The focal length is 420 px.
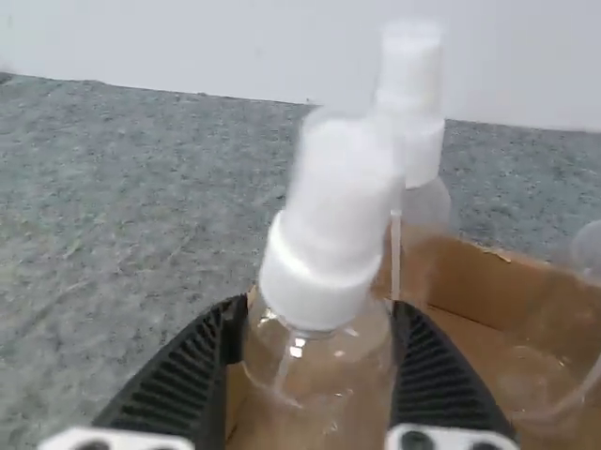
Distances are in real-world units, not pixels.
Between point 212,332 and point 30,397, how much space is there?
0.530ft

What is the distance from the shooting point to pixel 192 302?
248mm

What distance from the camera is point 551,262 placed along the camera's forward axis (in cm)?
26.5

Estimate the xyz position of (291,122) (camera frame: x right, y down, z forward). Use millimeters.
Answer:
(-16, -91, 373)

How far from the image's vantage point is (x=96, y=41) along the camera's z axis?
39.7 centimetres

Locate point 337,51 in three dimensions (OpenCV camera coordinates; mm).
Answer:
(24, -145, 352)

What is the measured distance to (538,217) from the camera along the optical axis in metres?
0.29

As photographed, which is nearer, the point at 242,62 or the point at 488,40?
the point at 488,40

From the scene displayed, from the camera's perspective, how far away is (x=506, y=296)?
0.21 metres

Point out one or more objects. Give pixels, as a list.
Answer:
- clear bottle (317, 349)

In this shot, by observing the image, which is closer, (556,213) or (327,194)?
(327,194)

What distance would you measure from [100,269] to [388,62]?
22.3cm

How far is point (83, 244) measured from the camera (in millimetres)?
280

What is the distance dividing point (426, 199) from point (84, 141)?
0.32 metres

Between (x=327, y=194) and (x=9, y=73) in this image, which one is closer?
(x=327, y=194)

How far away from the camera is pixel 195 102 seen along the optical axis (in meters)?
0.40

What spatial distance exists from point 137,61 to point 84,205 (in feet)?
0.56

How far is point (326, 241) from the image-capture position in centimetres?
8.3
